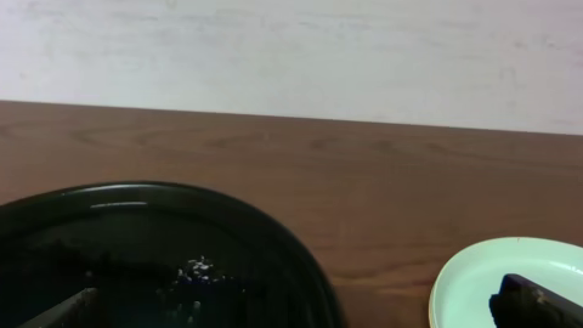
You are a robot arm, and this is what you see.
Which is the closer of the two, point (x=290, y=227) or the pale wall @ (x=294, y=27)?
point (x=290, y=227)
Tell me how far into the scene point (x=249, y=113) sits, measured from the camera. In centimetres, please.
62 centimetres
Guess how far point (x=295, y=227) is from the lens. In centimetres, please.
39 centimetres
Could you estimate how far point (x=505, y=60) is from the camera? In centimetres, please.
57 centimetres
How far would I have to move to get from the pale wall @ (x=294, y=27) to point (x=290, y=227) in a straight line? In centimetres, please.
30 centimetres
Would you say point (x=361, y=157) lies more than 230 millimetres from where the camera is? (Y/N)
Y
